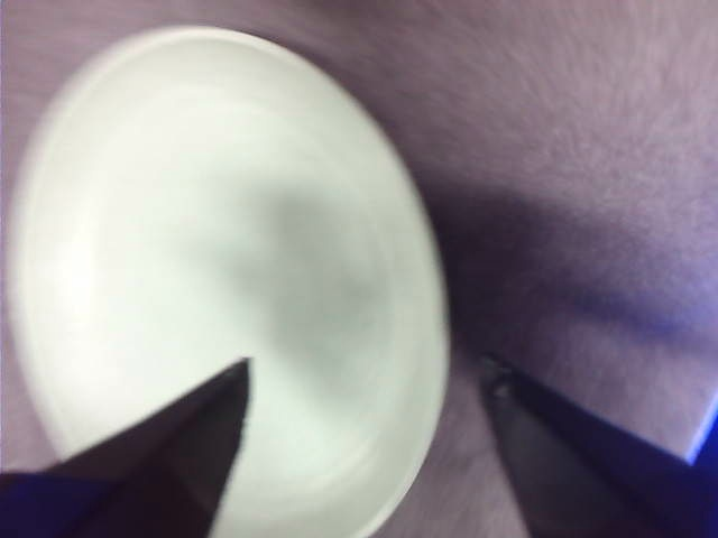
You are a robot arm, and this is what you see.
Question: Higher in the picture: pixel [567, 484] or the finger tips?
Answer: The finger tips.

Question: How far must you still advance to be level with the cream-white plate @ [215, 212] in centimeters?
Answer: 8.5 centimetres.

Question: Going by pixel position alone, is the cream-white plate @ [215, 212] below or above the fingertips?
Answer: Above.

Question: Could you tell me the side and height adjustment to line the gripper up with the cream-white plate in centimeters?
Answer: Left 6.1 centimetres and up 2.2 centimetres.

